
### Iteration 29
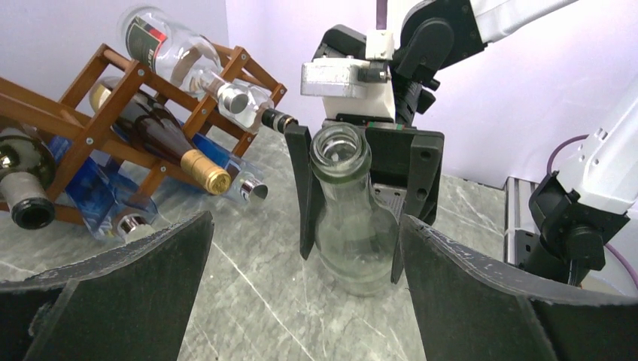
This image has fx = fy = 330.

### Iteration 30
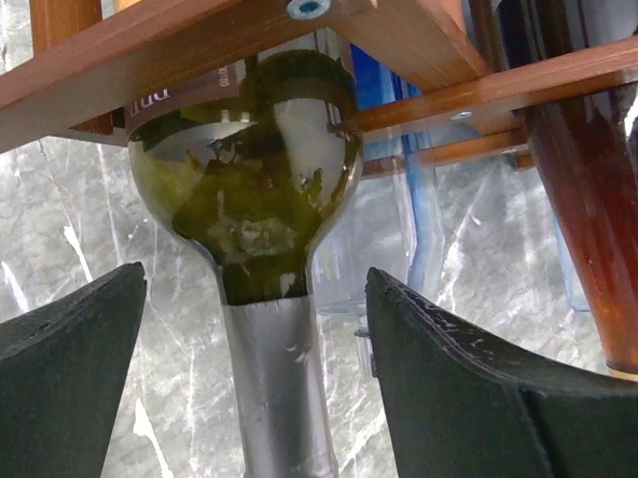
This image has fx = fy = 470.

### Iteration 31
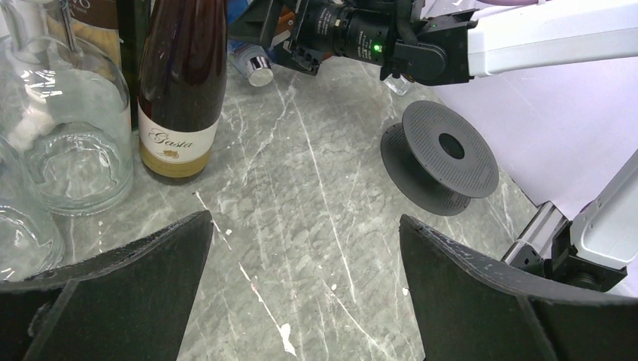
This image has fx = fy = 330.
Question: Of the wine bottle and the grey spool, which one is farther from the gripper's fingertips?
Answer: The grey spool

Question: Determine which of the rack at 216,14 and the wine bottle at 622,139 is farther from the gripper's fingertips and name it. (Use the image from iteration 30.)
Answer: The wine bottle

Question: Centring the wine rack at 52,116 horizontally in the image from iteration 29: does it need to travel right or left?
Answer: Right

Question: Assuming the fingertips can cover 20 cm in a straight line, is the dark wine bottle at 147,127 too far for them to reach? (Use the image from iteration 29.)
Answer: Yep

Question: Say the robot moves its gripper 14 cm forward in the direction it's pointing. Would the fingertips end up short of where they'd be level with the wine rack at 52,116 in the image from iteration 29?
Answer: Yep

